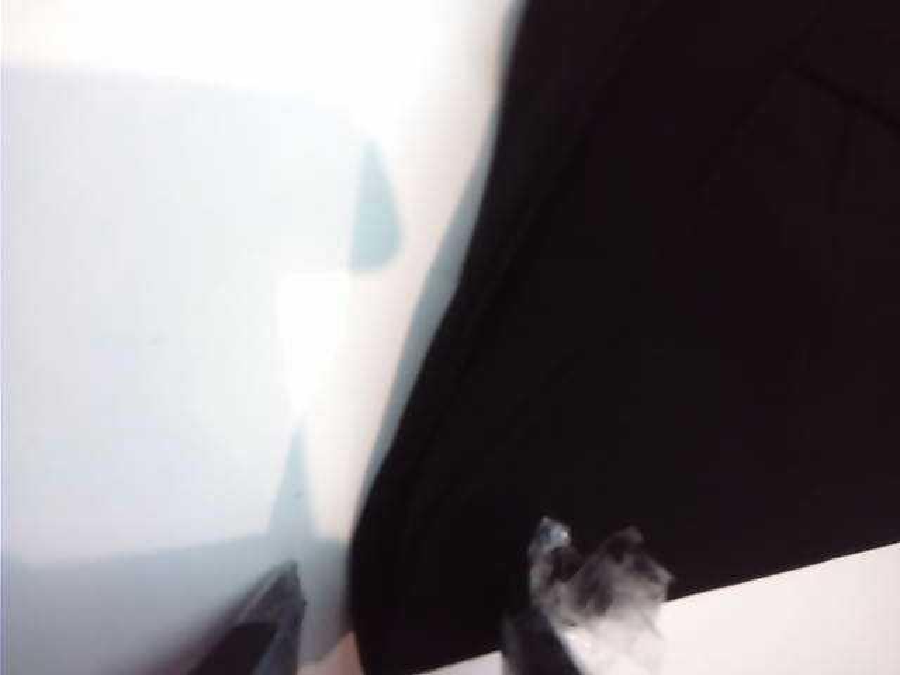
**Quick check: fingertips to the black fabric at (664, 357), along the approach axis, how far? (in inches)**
2.4in

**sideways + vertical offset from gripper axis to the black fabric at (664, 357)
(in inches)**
2.2in to the right, 0.2in up

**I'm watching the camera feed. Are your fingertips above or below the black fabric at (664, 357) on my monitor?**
below

